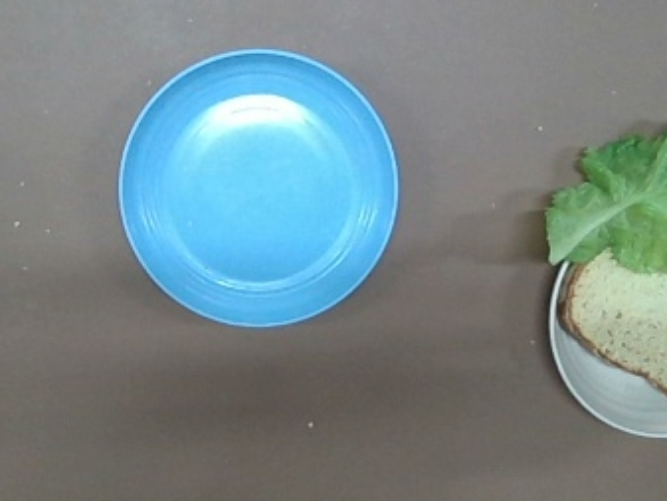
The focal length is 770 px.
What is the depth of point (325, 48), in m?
0.559
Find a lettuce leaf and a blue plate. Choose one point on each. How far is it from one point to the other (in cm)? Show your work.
Lettuce leaf: at (658, 200), depth ≈ 54.7 cm
Blue plate: at (258, 167), depth ≈ 56.1 cm
Offset in the image plane ≈ 28.8 cm
Depth offset = 56.1 - 54.7 = 1.4 cm
Total distance = √(offset in the image plane² + depth offset²) = √(28.8² + 1.4²) = 28.8 cm
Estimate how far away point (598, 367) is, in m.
0.596
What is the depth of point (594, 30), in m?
0.567
